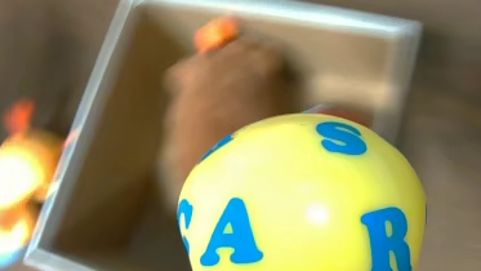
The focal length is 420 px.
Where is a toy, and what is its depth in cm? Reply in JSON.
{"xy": [302, 210], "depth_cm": 6.8}
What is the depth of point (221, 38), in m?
0.295
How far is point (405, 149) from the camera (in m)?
0.319
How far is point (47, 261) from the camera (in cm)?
24.3
